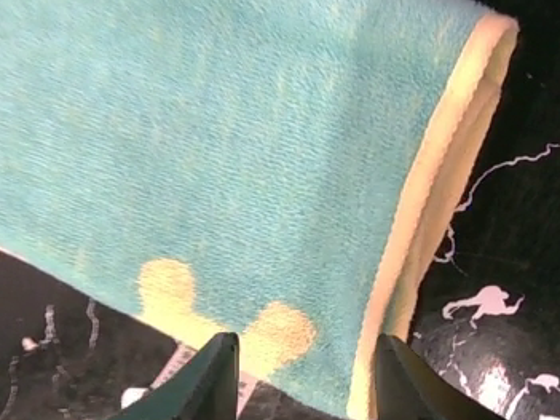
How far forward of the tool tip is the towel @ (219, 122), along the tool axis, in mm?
~81 millimeters
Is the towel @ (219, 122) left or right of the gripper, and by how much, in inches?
1.1 inches to the left
